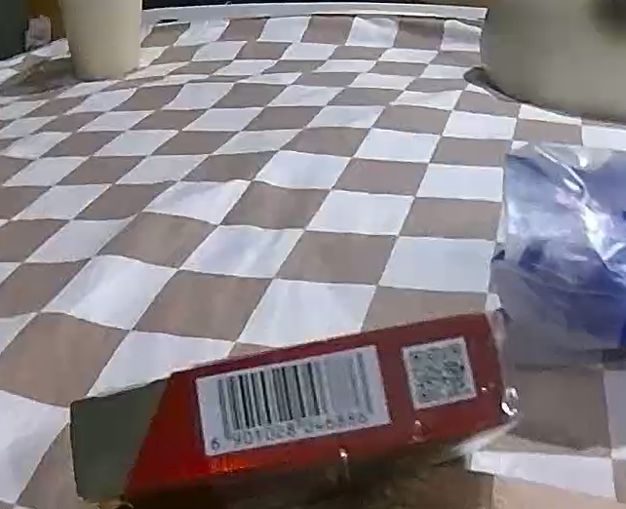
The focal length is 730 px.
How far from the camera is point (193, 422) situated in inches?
5.29

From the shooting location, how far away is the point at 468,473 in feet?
0.462

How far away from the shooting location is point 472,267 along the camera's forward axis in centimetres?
26.6

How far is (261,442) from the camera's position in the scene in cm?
13.2

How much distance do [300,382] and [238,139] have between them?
282mm

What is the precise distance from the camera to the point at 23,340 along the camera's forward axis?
24.0cm

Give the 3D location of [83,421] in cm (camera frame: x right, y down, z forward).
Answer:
(-4.7, 3.1, 13.8)

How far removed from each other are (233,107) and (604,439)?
0.337 metres

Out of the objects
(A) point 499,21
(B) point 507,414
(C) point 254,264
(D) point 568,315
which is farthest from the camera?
(A) point 499,21

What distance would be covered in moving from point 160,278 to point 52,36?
1474mm

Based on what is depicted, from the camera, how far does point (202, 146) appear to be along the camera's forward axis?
400 millimetres

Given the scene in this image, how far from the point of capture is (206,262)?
0.279 meters

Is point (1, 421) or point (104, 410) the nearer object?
point (104, 410)

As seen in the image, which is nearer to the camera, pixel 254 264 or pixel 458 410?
pixel 458 410

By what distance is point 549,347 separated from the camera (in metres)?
0.219

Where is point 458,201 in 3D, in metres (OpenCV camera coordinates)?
(0.064, -0.024, 0.318)

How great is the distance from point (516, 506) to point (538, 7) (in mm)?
376

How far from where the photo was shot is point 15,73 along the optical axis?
0.608 meters

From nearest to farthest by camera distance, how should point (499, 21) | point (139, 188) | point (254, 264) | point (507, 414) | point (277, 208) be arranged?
point (507, 414) → point (254, 264) → point (277, 208) → point (139, 188) → point (499, 21)

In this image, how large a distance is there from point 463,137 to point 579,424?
23.3cm

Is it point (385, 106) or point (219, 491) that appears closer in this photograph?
point (219, 491)

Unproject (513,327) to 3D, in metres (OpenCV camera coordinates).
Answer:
(0.065, 0.023, 0.228)

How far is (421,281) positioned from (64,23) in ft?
1.443
